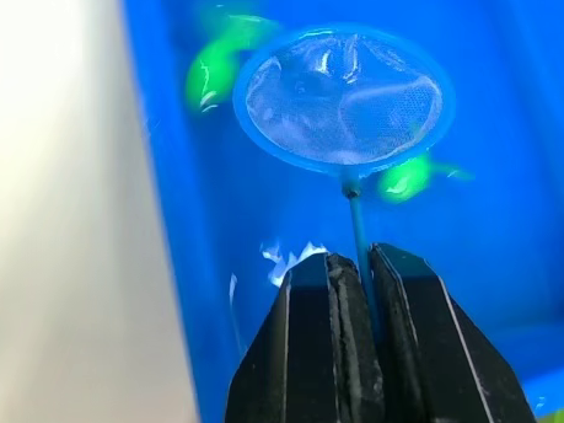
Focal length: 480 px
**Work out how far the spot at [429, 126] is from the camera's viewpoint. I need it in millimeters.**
roughly 157 mm

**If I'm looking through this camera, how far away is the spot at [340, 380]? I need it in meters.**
roughly 0.061 m

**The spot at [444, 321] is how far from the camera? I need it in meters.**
roughly 0.066 m

